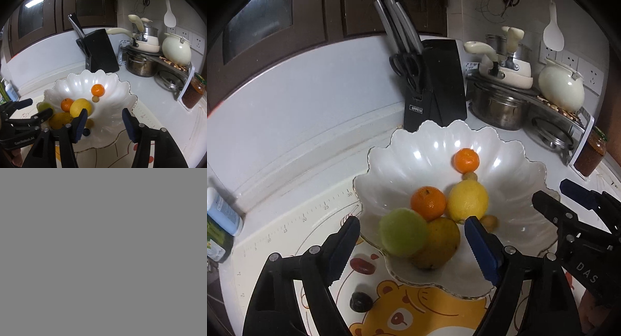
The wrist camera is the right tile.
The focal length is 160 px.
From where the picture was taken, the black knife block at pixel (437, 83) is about 27.6cm away.
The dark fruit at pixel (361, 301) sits 13.1cm from the camera.
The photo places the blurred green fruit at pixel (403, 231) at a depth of 13.8cm.
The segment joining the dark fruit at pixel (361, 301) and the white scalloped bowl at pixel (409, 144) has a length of 24.8cm.
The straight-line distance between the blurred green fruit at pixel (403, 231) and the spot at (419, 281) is 4.8cm.
